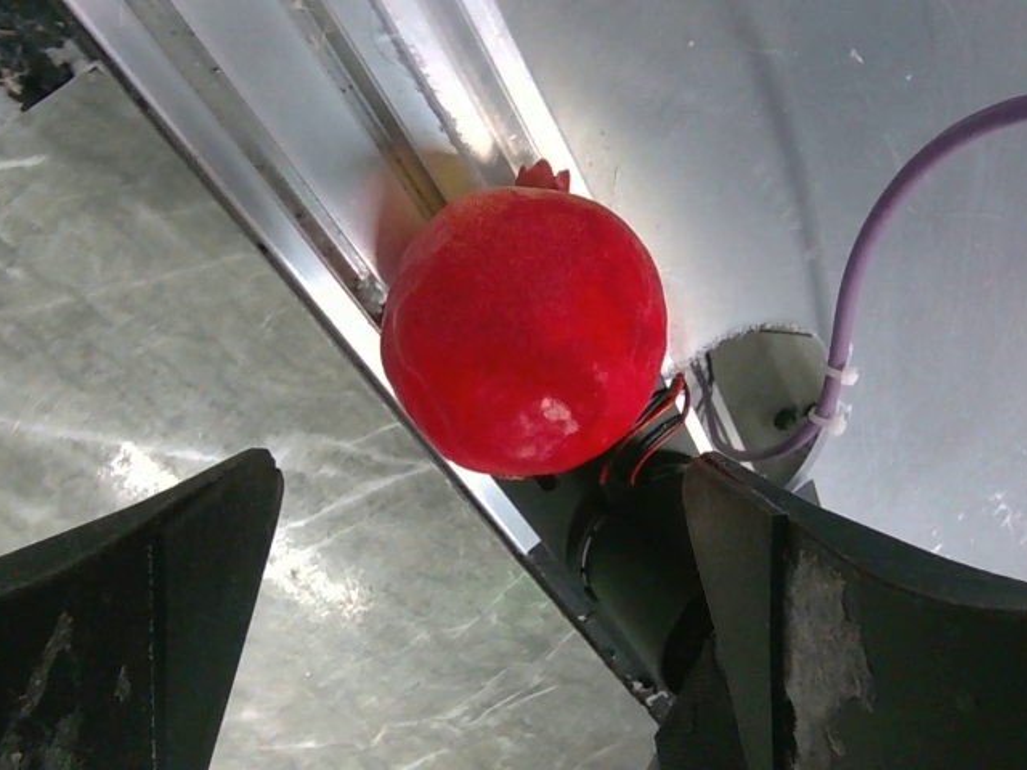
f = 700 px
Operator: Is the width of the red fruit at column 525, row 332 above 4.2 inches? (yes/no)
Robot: No.
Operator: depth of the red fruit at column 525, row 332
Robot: 15.2 centimetres.
